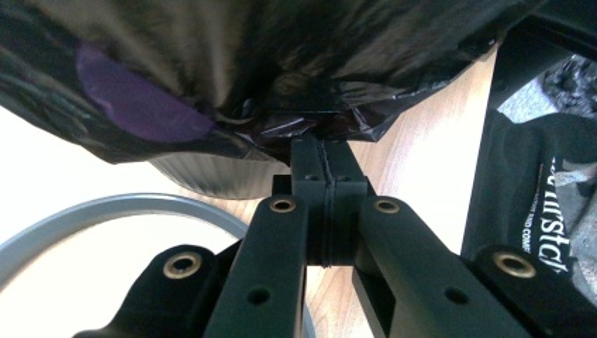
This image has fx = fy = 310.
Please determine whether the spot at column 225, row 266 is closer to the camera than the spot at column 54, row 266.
Yes.
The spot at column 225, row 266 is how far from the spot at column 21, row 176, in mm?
~262 mm
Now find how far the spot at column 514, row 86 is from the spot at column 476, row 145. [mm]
~229 mm
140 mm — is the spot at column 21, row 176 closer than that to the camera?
No.
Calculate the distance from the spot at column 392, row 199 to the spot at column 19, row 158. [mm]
I'd say 293 mm.
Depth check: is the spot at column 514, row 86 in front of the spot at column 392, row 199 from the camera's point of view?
No.
